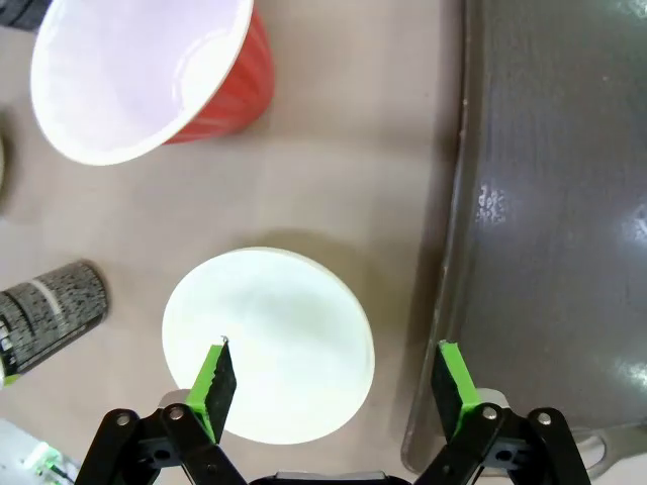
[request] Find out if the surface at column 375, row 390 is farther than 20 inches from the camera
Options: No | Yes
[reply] No
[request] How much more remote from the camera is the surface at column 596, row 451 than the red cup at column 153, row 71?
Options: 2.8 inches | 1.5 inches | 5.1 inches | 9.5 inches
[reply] 1.5 inches
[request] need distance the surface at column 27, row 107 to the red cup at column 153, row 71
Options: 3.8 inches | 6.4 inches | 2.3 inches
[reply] 6.4 inches
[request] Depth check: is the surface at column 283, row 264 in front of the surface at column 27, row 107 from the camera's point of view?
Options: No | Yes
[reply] Yes
